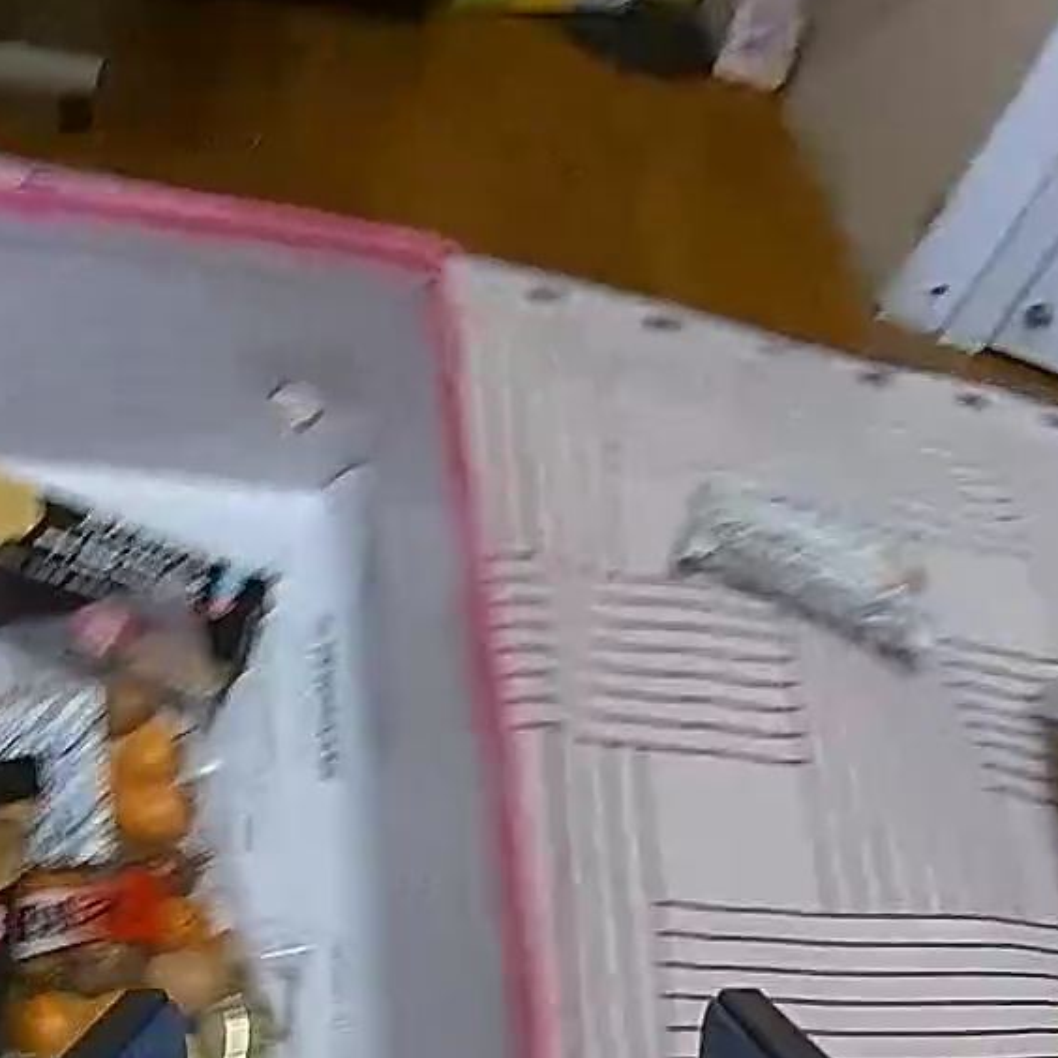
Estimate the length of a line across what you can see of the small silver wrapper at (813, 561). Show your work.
Physical size ≈ 9.4 cm
Edge pixels: (687, 510), (925, 606)
Size in pixels = √((925 - 687)² + (606 - 510)²) = 257 px
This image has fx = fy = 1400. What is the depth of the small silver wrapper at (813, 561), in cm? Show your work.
Depth = focal length · physical size / size in pixels = 1400 · 9.4 / 257 = 51.2 cm
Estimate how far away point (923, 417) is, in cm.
61.5
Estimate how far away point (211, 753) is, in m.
0.40
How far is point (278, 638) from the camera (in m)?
0.43
